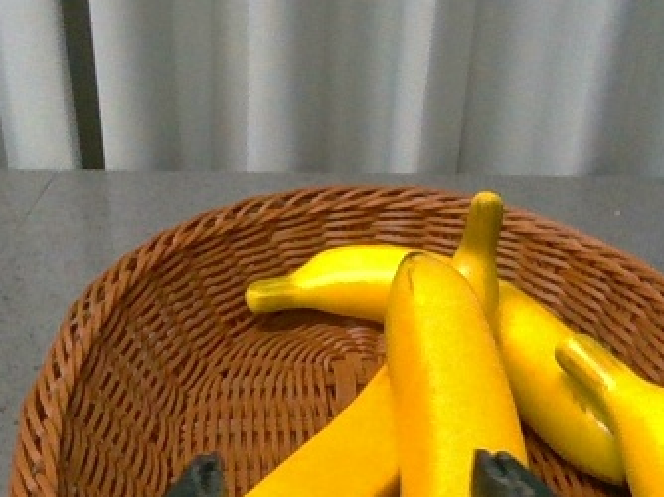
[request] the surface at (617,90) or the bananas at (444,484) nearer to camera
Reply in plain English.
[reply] The bananas at (444,484) is nearer.
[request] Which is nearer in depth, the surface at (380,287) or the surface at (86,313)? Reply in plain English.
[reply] Looks like the surface at (86,313).
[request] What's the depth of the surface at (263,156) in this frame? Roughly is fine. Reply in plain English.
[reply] Its depth is about 25 inches.
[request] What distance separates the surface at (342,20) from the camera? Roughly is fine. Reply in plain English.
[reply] 24 inches from the camera.
